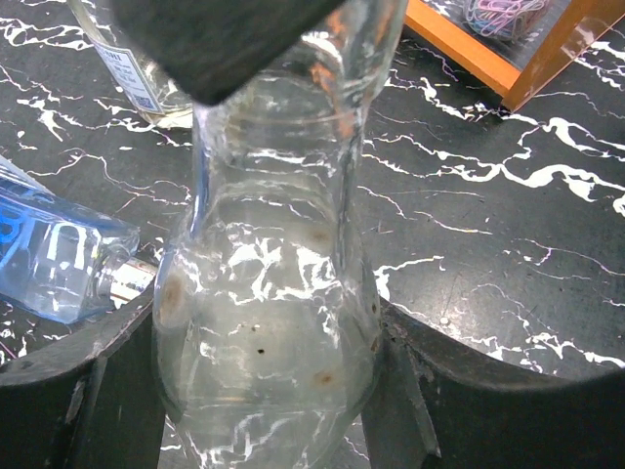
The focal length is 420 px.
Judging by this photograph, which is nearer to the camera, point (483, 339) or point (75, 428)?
point (75, 428)

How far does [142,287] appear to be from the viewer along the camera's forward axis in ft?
0.765

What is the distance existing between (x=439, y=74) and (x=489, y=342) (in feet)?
0.691

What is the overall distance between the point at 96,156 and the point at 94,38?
10.2cm

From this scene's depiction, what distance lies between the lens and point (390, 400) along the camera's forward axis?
0.101m

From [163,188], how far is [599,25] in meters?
0.343

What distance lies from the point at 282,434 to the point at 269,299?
0.112 ft

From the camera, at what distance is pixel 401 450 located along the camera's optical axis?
3.64 inches

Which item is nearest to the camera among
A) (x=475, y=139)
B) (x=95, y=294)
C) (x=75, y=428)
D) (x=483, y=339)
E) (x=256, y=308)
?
(x=75, y=428)

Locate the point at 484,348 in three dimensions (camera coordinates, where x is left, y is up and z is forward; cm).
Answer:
(-11.0, -7.3, 28.1)

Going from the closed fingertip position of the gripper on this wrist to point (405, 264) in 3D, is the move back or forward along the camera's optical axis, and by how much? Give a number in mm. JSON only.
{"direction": "forward", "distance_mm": 151}

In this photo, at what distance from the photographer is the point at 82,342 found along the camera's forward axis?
0.085 m

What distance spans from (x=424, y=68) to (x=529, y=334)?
216 millimetres

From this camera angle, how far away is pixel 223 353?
0.306 feet

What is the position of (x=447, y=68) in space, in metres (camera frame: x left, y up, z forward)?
(-0.109, 0.134, 0.354)

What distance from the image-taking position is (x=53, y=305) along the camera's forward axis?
22.5 centimetres

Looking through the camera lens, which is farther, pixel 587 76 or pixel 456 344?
pixel 587 76

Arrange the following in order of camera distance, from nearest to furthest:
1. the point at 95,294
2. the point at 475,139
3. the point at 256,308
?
the point at 256,308 < the point at 95,294 < the point at 475,139

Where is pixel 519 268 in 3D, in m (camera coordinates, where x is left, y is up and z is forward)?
(-0.139, -0.023, 0.300)

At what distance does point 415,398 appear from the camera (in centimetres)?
8.4

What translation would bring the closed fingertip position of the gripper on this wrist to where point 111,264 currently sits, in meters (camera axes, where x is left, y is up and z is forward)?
(0.102, 0.001, 0.091)

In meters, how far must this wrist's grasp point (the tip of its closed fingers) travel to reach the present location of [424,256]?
0.180

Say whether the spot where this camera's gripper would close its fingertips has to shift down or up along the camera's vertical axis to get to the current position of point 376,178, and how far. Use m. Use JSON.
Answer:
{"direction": "up", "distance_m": 0.061}

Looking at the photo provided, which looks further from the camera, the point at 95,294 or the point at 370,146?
the point at 370,146

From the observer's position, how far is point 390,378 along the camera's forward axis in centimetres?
10.1

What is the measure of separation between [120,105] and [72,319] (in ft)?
0.638

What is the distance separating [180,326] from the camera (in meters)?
0.096
